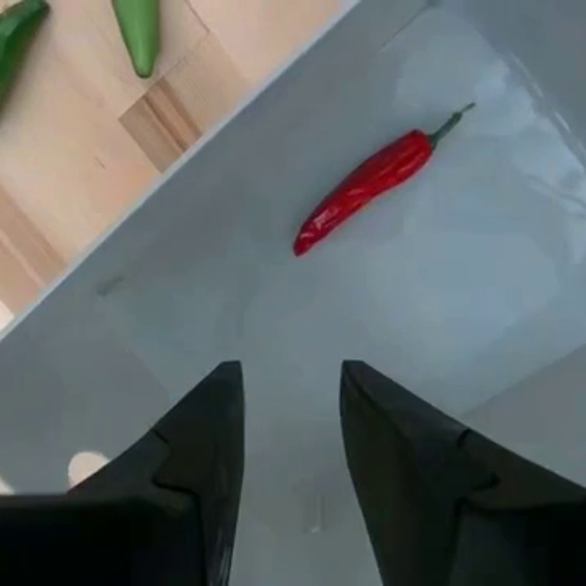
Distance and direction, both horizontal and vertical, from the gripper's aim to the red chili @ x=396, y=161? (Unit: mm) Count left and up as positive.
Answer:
[-37, 38]
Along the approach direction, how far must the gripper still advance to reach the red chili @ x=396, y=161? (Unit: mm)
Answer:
72
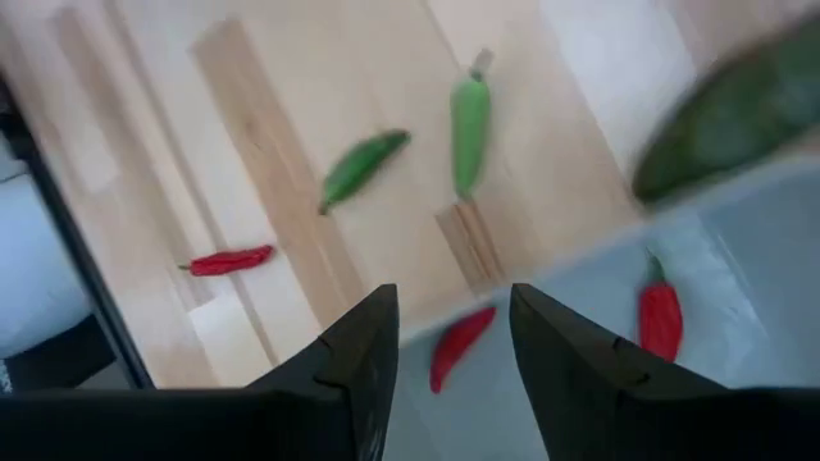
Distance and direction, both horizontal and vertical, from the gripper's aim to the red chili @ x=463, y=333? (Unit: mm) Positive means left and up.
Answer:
[-12, -60]
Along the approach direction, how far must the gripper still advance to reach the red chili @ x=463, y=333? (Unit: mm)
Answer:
76
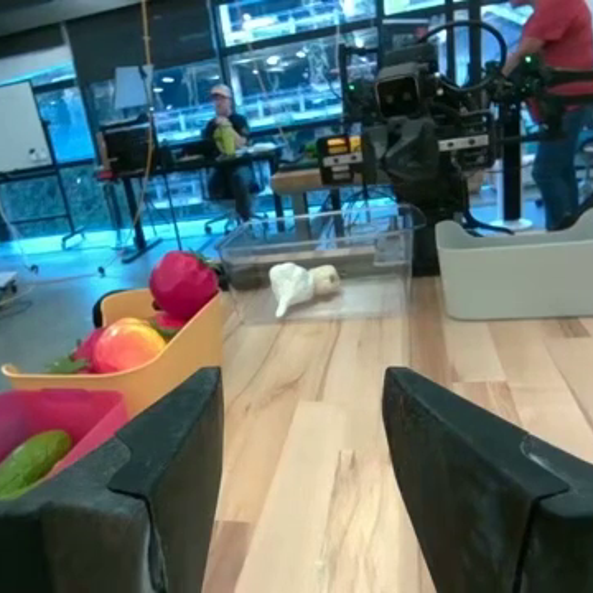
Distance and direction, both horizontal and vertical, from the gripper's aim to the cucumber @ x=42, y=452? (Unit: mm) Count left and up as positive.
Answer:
[163, -176]
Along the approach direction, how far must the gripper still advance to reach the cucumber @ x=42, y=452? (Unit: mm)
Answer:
225
